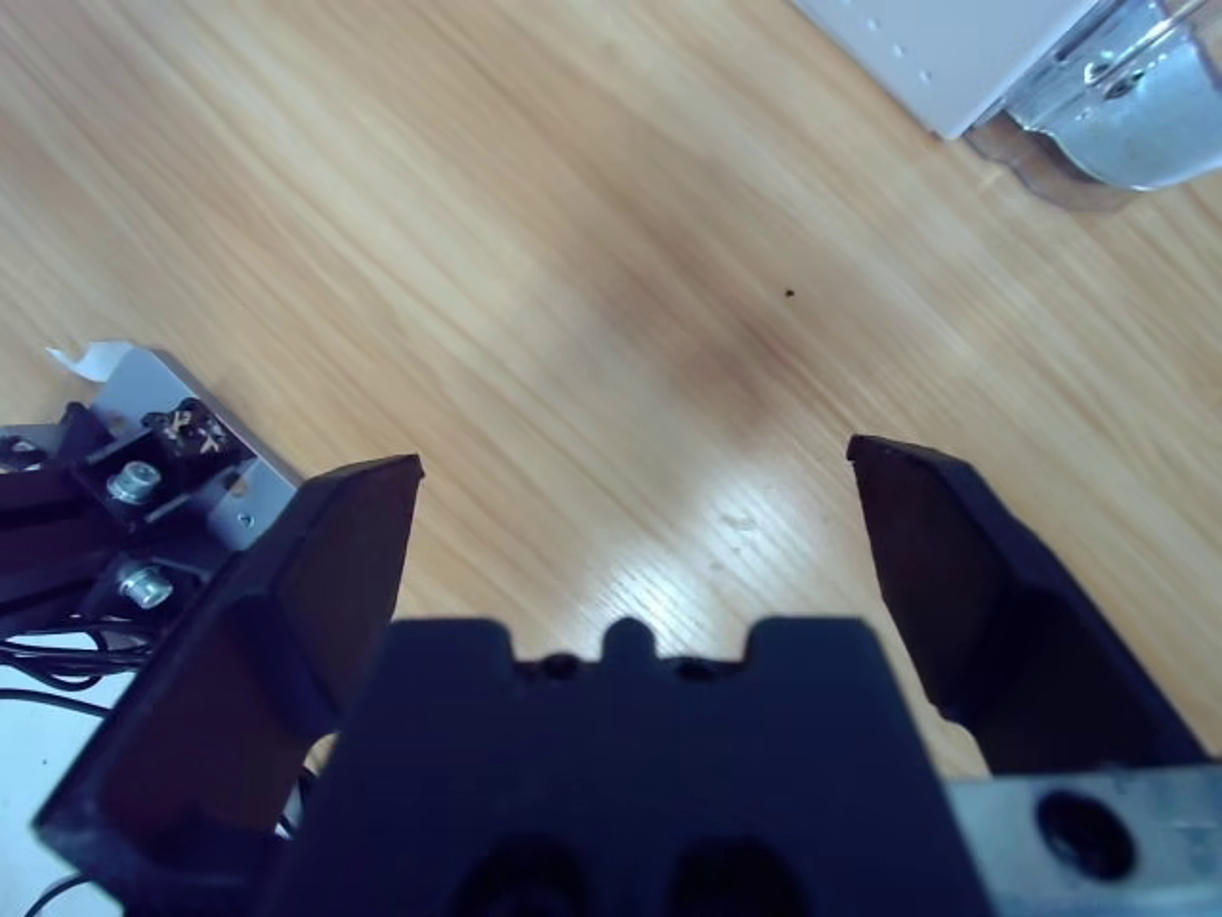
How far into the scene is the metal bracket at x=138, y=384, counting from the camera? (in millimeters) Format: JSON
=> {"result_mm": 238}
